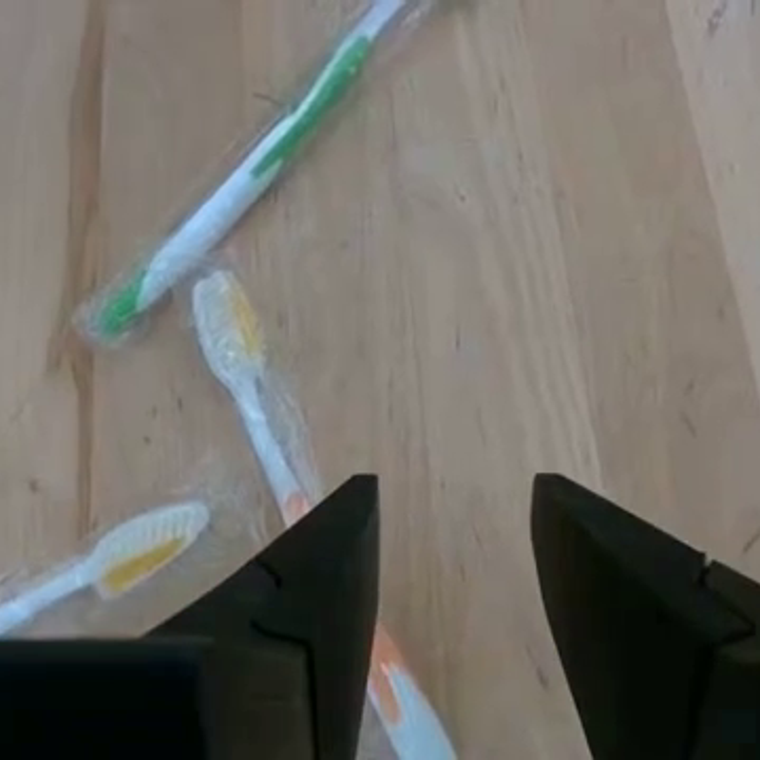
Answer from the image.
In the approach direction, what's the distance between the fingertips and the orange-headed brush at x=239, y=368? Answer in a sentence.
Depth-wise, along the approach, the orange-headed brush at x=239, y=368 lies in front of the fingers by 8.6 centimetres.
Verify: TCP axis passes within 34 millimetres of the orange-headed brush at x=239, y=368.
No
